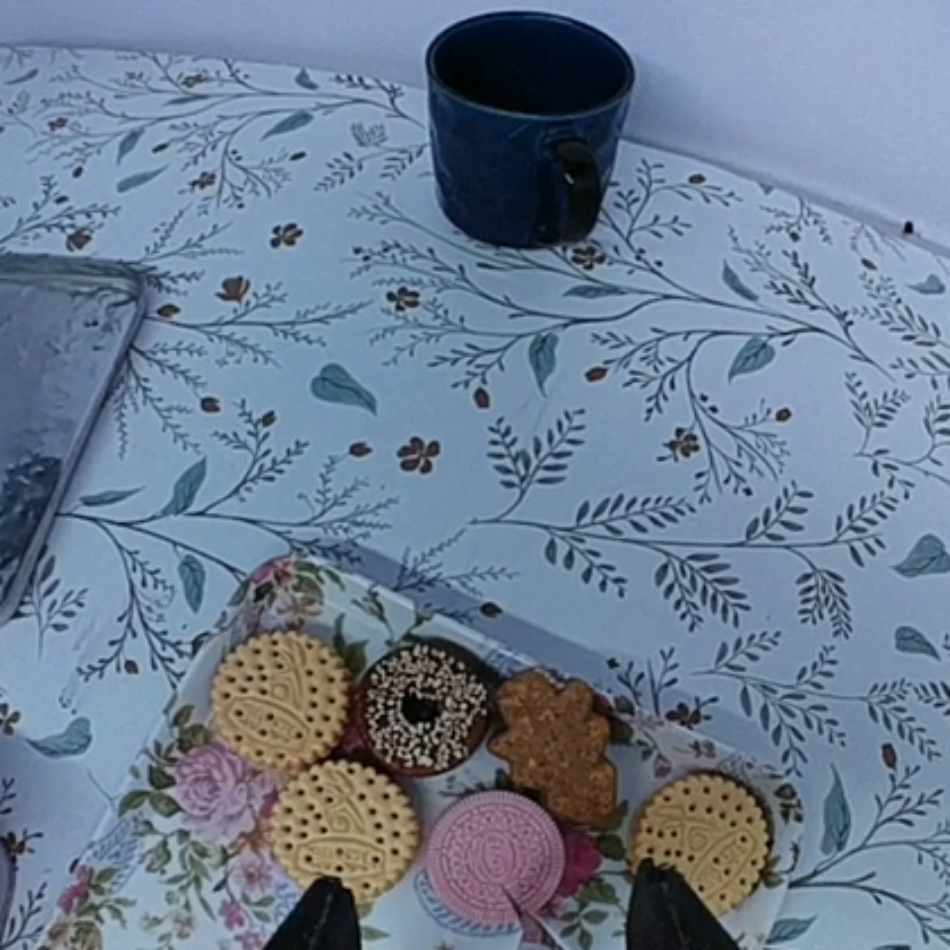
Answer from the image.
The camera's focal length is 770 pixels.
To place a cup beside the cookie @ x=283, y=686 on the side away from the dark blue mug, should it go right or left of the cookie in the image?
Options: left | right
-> left
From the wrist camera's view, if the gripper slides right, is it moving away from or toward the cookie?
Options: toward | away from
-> away from
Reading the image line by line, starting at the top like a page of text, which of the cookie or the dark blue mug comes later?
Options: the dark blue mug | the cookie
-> the cookie
